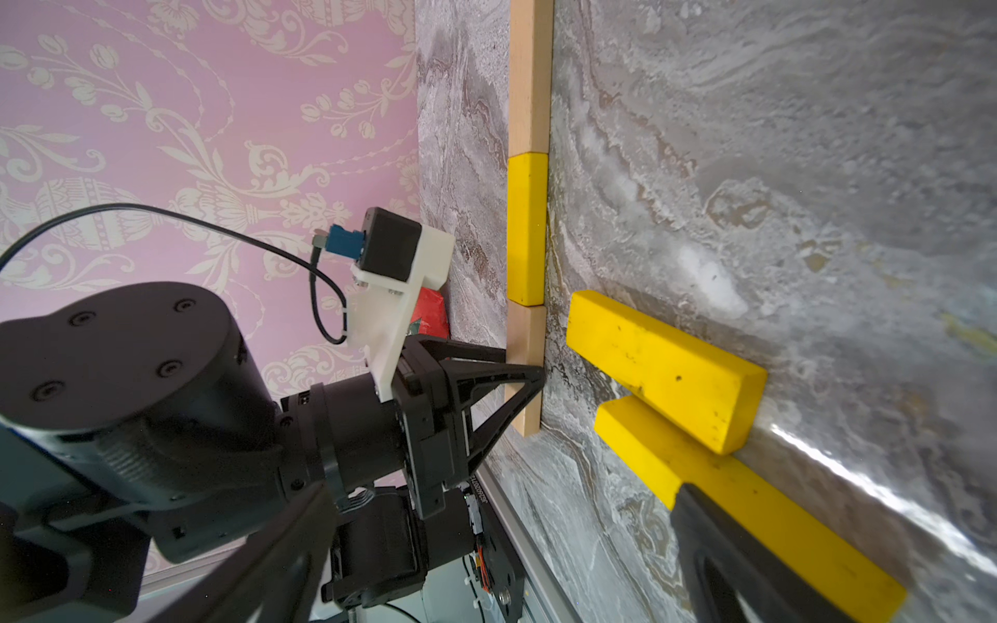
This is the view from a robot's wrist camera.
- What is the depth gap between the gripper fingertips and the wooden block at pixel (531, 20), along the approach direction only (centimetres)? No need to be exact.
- Estimated 18 centimetres.
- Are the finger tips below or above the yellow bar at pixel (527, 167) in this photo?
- The finger tips appear below the yellow bar at pixel (527, 167) in the photo.
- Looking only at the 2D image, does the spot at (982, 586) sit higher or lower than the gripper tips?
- In the 2D image, the spot at (982, 586) appears lower than the gripper tips.
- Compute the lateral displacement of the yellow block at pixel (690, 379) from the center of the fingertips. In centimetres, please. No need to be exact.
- From here, 7 centimetres right.
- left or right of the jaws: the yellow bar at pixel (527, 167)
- Right for the yellow bar at pixel (527, 167).
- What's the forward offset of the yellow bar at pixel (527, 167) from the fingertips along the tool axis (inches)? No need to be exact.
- 7 inches ahead.
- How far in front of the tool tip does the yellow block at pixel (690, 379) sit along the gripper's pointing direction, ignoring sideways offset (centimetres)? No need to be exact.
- Roughly 4 centimetres ahead of the tips.
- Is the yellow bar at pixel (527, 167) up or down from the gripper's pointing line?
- It's up in the gripper's frame.
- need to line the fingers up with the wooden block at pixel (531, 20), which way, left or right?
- Going by the photo, right.
